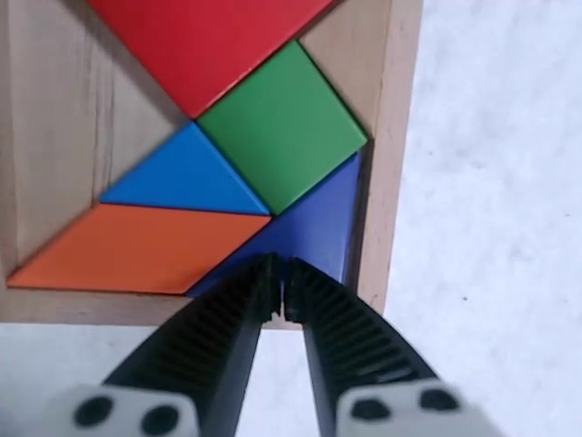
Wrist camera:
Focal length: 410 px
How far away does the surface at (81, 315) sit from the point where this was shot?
121 millimetres from the camera.
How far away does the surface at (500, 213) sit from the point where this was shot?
138 millimetres from the camera.
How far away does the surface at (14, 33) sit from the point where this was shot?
115 millimetres from the camera.
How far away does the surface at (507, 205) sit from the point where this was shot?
138 millimetres from the camera.
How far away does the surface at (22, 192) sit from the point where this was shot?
119 millimetres from the camera.
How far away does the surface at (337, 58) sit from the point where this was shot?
117 millimetres from the camera.
